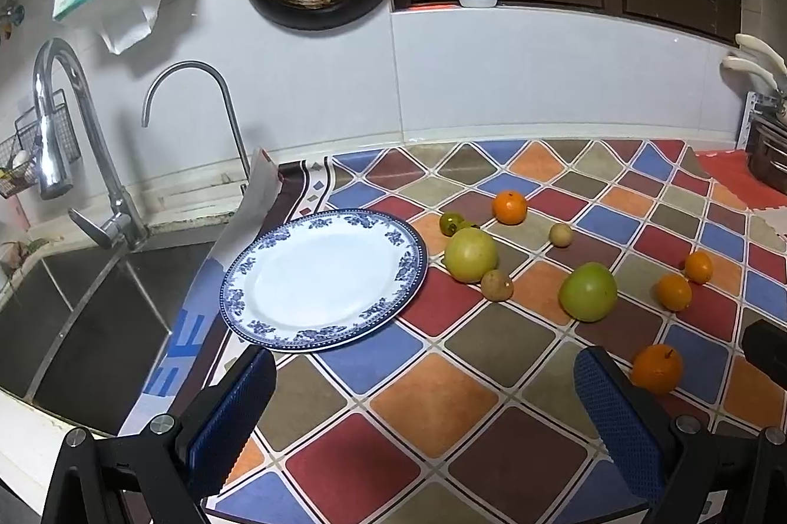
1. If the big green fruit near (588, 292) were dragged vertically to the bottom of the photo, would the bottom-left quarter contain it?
No.
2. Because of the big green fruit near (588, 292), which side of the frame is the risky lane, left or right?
Right.
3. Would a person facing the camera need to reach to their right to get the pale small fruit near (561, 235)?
No.
